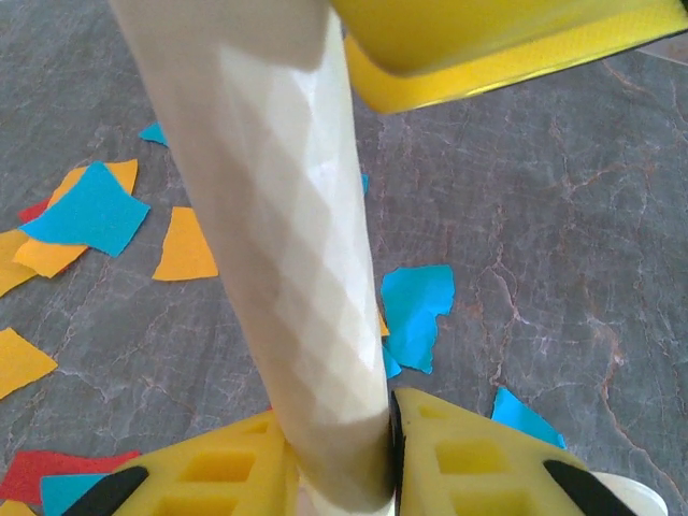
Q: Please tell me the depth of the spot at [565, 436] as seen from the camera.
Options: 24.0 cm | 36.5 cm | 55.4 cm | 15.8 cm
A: 24.0 cm
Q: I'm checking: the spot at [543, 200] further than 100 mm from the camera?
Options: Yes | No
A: Yes
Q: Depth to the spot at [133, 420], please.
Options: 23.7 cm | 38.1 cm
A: 23.7 cm
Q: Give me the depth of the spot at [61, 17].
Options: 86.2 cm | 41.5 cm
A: 41.5 cm
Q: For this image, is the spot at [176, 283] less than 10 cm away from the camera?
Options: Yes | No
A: No
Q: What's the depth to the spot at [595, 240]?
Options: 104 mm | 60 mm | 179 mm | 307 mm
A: 307 mm
